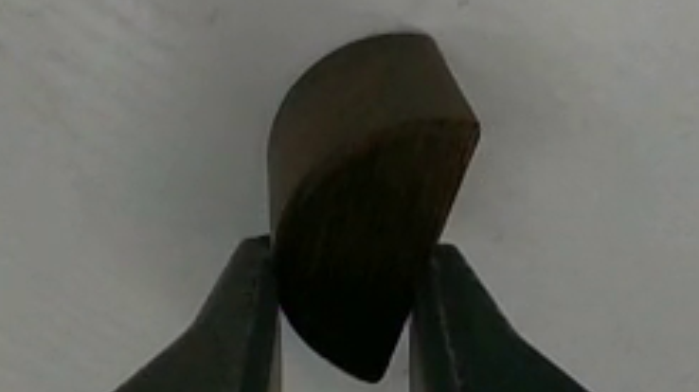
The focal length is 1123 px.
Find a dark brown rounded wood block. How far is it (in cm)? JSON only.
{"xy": [367, 192], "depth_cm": 12.5}
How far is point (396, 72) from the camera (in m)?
0.13
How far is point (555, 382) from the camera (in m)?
0.09
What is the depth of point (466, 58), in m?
0.15
